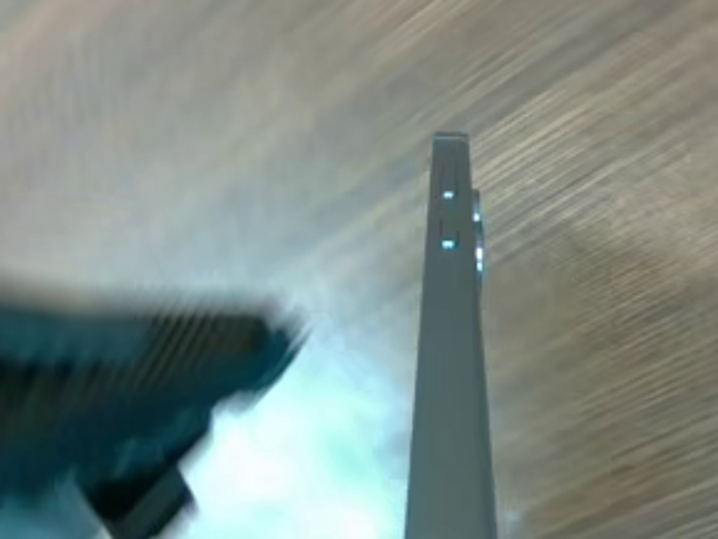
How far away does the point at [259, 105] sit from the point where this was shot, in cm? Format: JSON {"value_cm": 39.6}
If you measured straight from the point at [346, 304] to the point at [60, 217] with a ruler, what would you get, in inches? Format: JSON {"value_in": 7.7}
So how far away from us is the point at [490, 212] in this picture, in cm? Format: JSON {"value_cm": 32.1}
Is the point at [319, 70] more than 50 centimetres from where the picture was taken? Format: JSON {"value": false}
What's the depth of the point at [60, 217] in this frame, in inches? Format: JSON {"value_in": 18.1}
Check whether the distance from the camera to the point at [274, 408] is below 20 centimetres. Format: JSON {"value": false}
